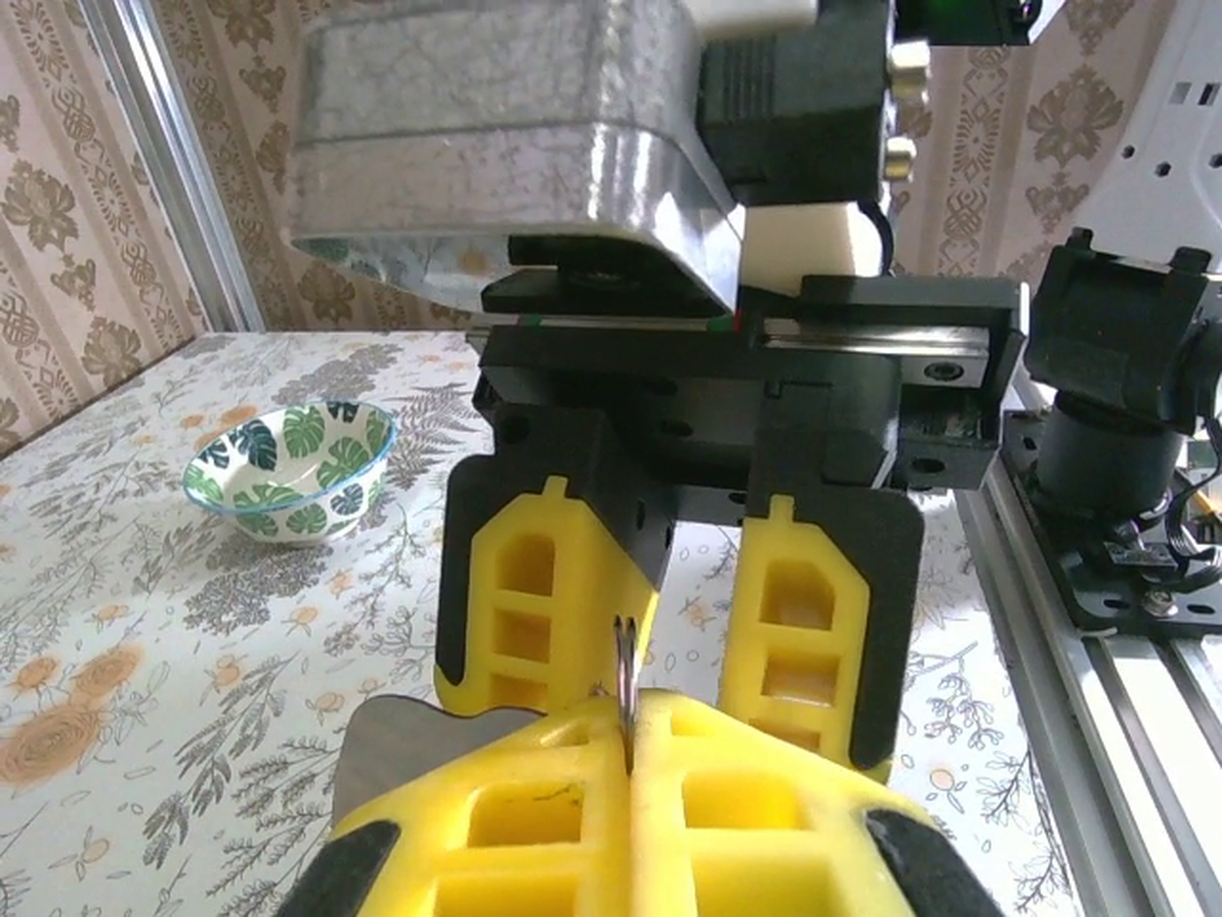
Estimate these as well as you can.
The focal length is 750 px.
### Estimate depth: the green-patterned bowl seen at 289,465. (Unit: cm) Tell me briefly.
In this image, the depth of the green-patterned bowl seen at 289,465 is roughly 49.1 cm.

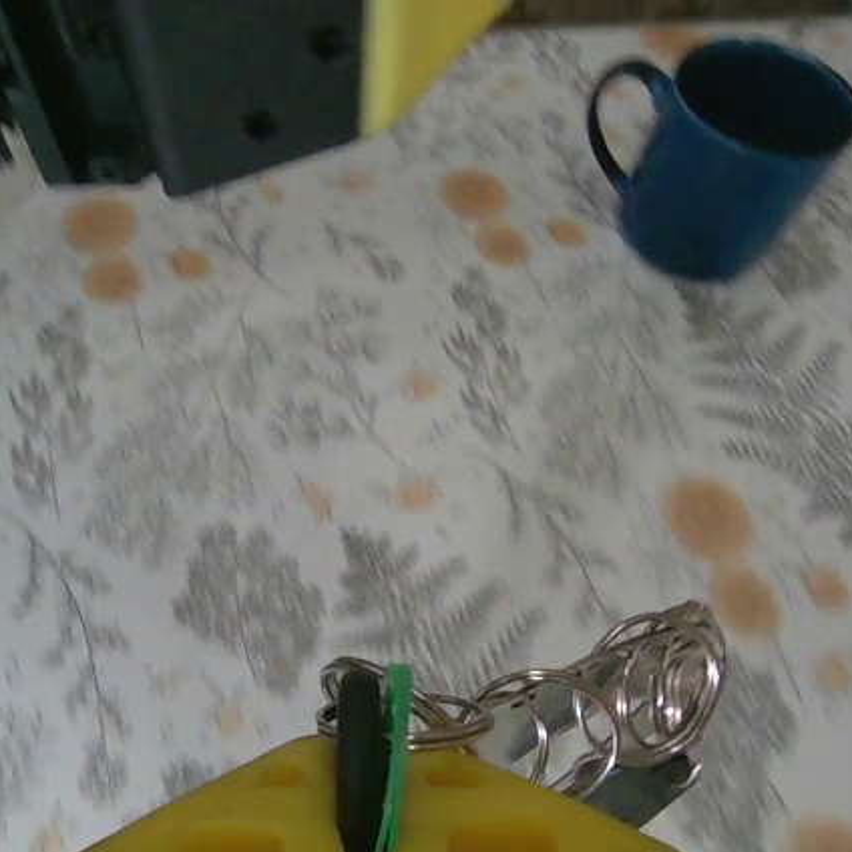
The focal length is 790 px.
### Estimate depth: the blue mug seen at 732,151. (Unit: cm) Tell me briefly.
In this image, the depth of the blue mug seen at 732,151 is roughly 34.2 cm.

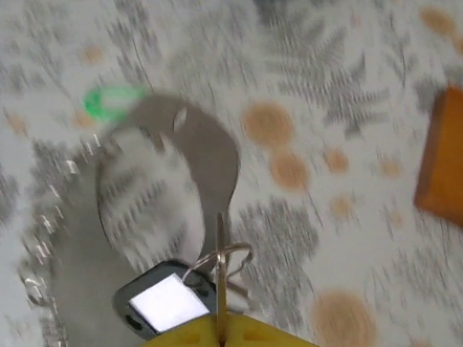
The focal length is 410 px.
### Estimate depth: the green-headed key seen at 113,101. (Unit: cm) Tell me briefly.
In this image, the depth of the green-headed key seen at 113,101 is roughly 28.9 cm.

